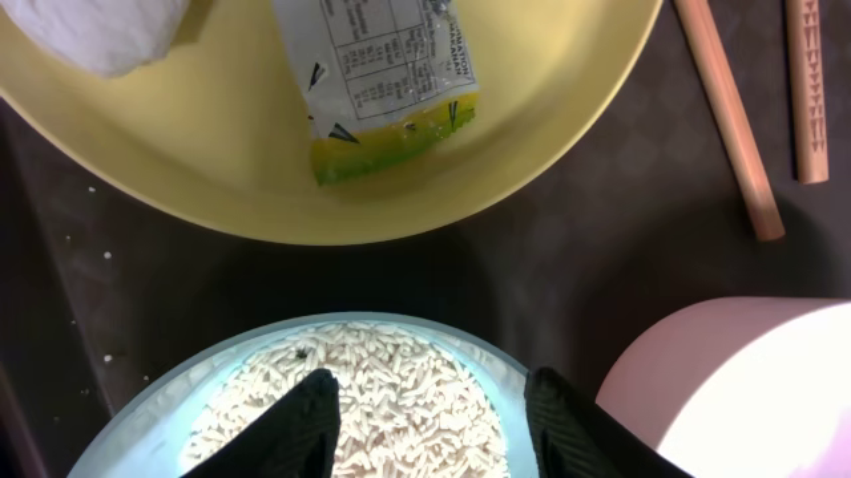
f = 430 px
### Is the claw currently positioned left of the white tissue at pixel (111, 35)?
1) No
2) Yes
1) No

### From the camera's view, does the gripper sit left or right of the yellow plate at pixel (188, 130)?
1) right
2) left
1) right

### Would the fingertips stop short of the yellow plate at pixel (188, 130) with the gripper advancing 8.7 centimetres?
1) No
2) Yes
1) No

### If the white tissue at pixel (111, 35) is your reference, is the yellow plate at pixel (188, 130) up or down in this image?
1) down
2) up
1) down

